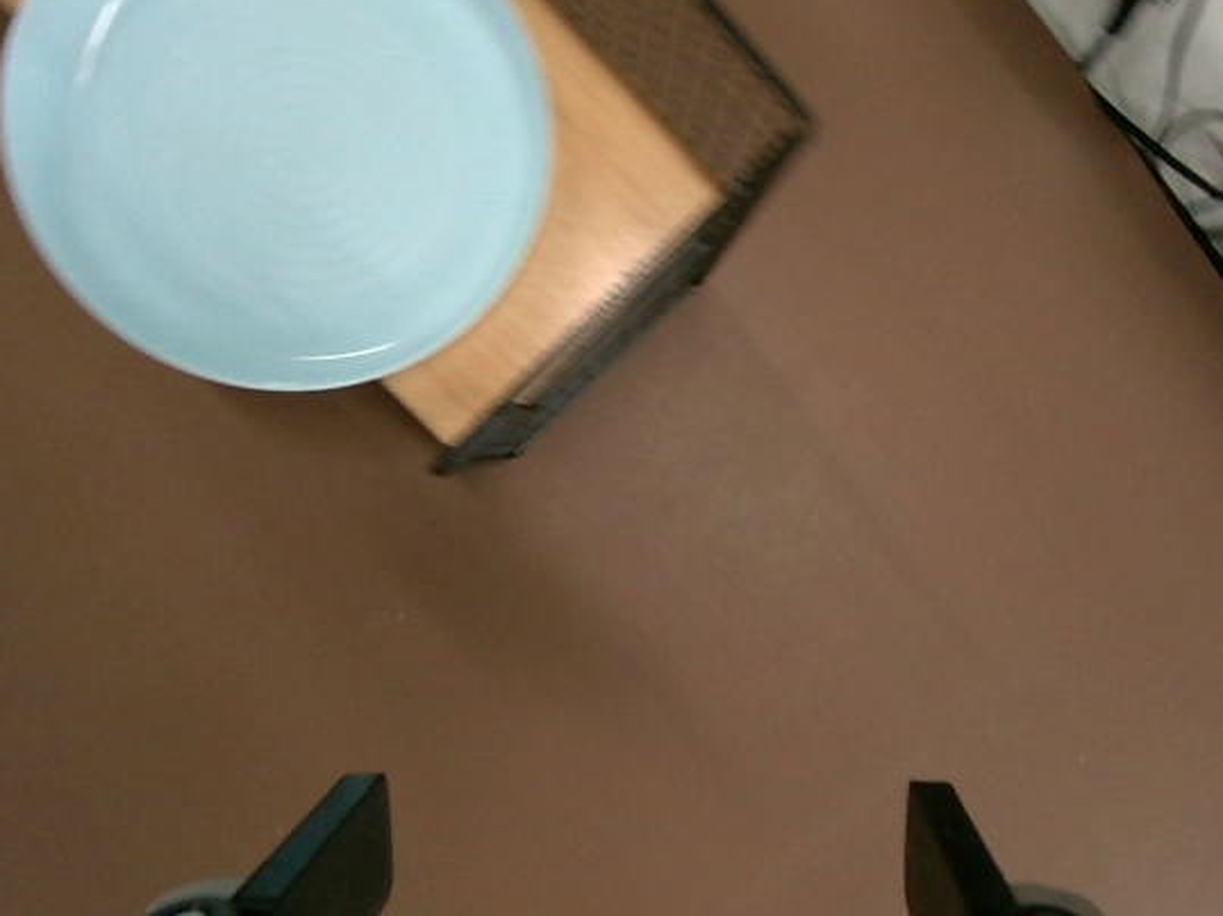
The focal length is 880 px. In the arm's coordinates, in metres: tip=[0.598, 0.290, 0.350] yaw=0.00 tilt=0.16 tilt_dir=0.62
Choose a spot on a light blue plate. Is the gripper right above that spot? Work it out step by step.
Light blue plate: at (278, 139)
Going straight down, the gripper lands at: (612, 574)
Error right in the picture ≈ -0.125 m
Error up in the picture ≈ 0.188 m
Picture right, in the arm's axes = (cos(yaw), sin(yaw)) = (cos(0.00), sin(0.00)) = (1.000, 0.000)
Picture up, in the arm's axes = (-sin(yaw), cos(yaw)) = (0.000, 1.000)
Move = error right * picture right + error up * picture up = -0.125 * (1.000, 0.000) + 0.188 * (0.000, 1.000) = (-0.125, 0.188) m
Target = tip + move = (0.598, 0.290) + (-0.125, 0.188) = (0.473, 0.478) m
Distance to move = sqrt((-0.125)^2 + 0.188^2) = 0.226 m
Lined up (within 0.02 m)? 0.226 >= 0.02, so no
